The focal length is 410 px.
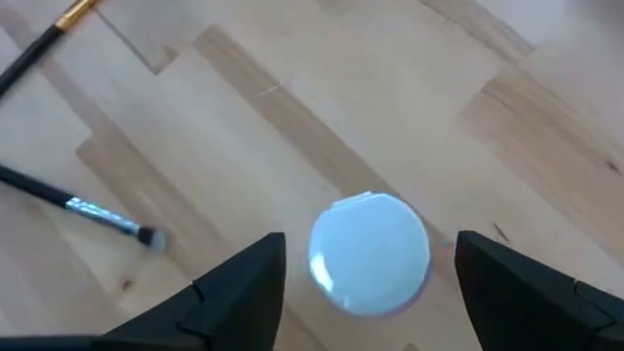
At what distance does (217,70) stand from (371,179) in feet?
0.307

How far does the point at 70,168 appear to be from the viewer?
0.669 feet

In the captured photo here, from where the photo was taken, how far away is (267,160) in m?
0.185

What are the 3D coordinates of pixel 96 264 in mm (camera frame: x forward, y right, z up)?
(188, -97, -40)

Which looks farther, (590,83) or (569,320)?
(590,83)

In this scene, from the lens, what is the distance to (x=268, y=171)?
0.603 feet

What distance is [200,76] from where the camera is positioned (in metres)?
0.203

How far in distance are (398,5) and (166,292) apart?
170 millimetres

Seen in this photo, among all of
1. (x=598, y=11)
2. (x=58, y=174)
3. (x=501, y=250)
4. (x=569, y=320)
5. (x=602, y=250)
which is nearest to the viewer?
(x=569, y=320)

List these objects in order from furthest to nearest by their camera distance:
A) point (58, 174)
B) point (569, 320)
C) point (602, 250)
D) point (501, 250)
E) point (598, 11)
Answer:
point (58, 174)
point (598, 11)
point (602, 250)
point (501, 250)
point (569, 320)

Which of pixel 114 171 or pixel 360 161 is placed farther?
pixel 114 171

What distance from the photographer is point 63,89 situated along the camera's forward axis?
0.218 meters

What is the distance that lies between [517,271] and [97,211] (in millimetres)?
180

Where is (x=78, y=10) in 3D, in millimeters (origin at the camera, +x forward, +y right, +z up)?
(225, -125, 88)

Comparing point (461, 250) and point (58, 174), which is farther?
point (58, 174)

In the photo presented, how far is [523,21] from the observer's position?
179 millimetres

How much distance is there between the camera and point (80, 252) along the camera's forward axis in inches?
7.51

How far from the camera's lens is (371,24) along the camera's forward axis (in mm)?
193

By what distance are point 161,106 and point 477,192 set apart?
0.502 feet

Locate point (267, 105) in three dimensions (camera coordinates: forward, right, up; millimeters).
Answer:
(192, -20, 33)

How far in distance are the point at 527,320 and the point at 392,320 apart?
0.093 metres

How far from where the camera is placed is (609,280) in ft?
0.483

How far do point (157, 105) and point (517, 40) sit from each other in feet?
0.567
